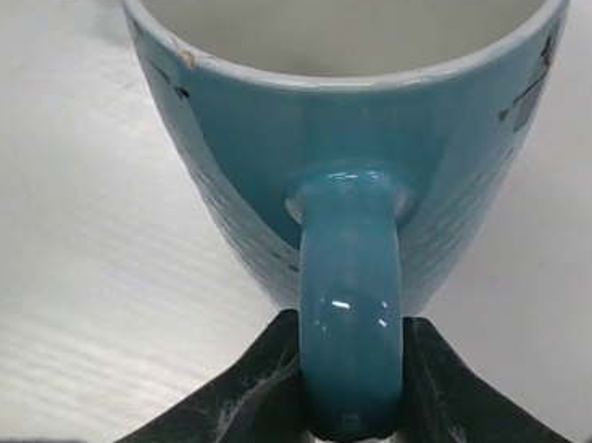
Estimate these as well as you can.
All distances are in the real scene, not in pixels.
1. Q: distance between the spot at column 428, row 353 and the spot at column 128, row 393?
roughly 19.9 centimetres
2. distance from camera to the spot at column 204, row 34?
16.4 centimetres or so.
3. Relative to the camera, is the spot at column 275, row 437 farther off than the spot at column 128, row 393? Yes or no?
No.
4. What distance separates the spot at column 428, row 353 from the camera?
Depth: 11.6 centimetres.
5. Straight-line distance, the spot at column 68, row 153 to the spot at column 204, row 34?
Around 15.2 centimetres.
